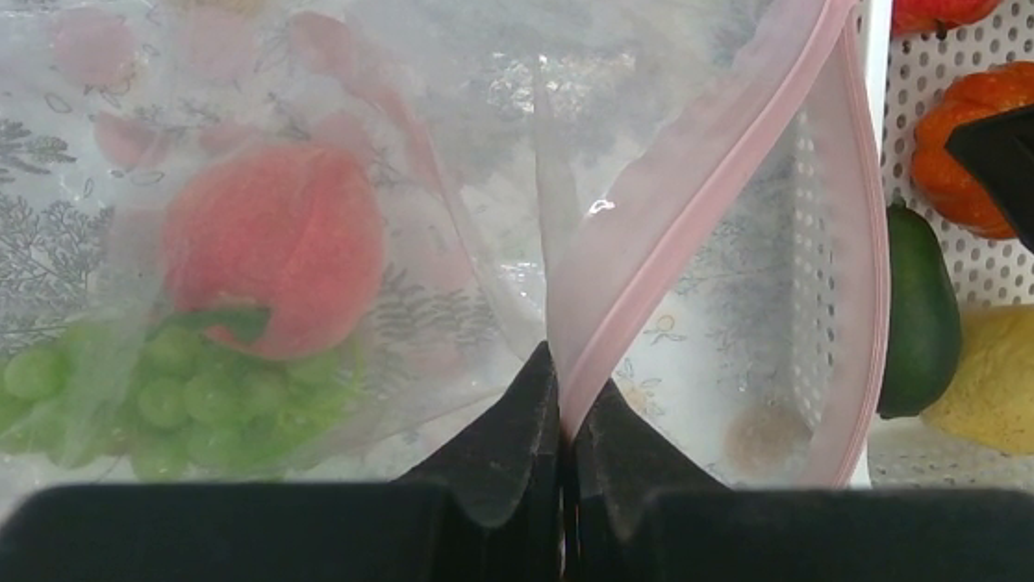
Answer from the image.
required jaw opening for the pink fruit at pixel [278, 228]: 8.2 cm
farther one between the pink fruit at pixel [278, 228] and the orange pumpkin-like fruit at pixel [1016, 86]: the orange pumpkin-like fruit
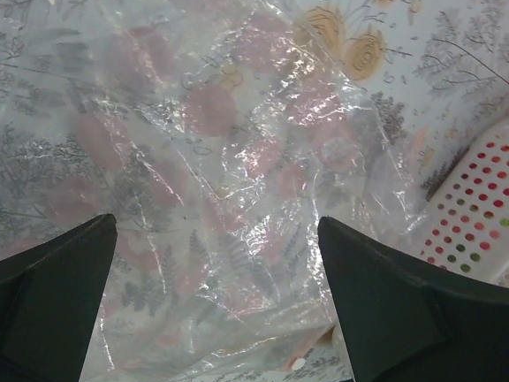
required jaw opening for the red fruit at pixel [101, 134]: 2.6 cm
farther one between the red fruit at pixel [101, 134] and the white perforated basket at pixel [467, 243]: the white perforated basket
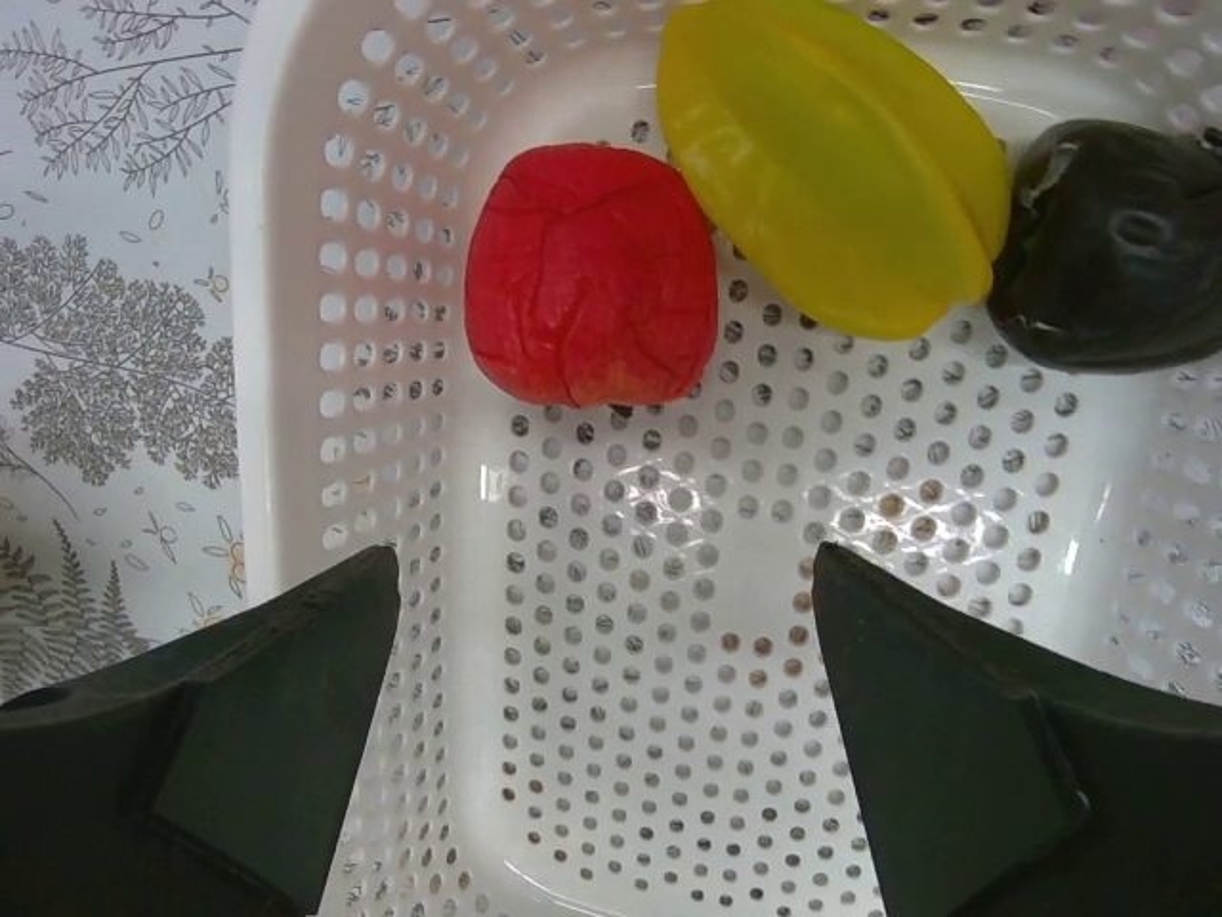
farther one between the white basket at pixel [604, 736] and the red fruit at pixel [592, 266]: the white basket
